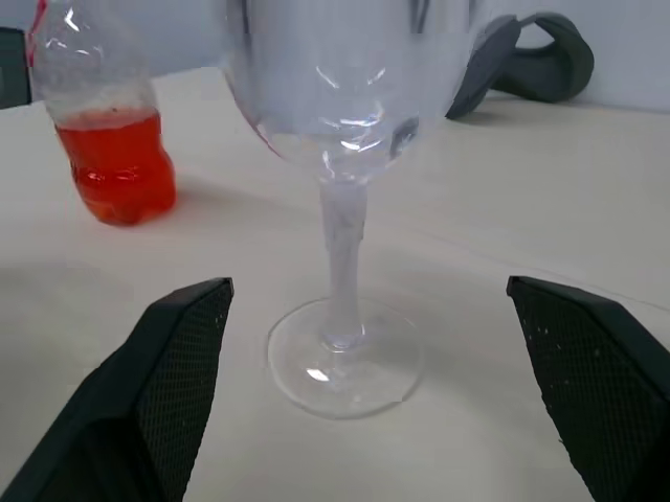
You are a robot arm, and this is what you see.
Is the camera more than 21 in away from point [137, 97]?
1) Yes
2) No
-> 2)
Order point [93, 200] and point [634, 328] by distance to the camera: which is closest?
1) point [93, 200]
2) point [634, 328]
-> 2)
please estimate depth for point [43, 76]
1) 2.7 in
2) 10.1 in
3) 5.2 in
4) 1.4 in
-> 2)
